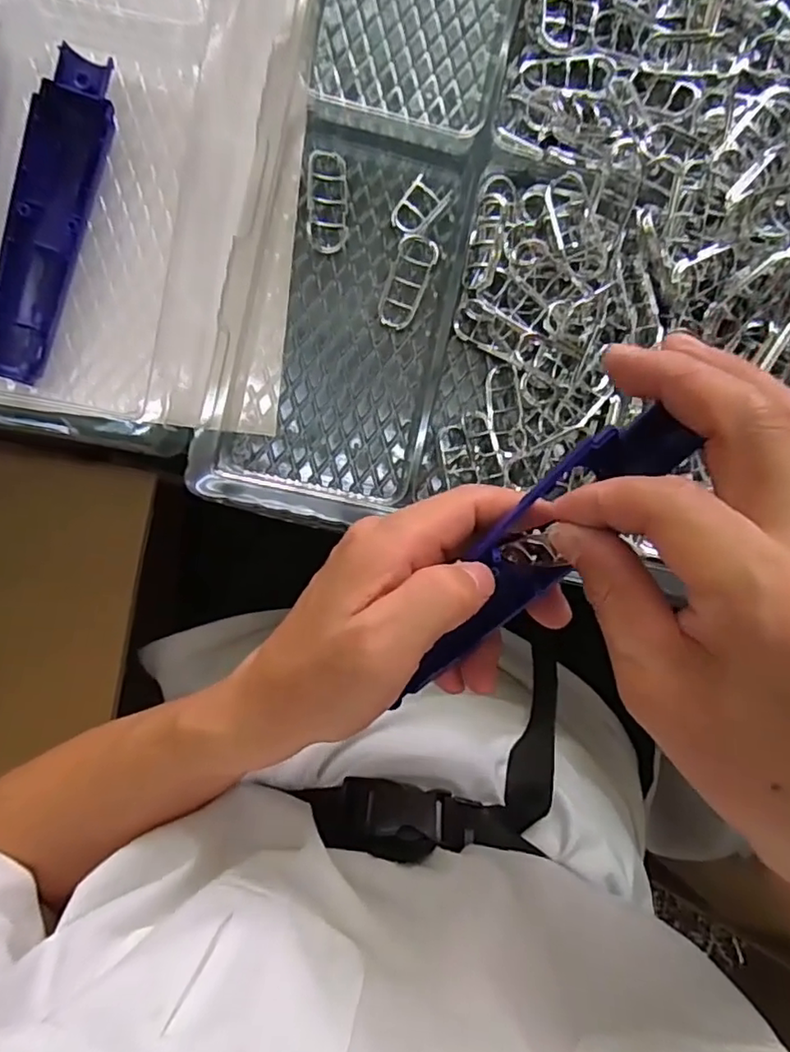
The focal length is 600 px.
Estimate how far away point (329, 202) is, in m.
0.328
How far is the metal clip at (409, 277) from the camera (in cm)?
33.6
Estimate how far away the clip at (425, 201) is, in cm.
33.7
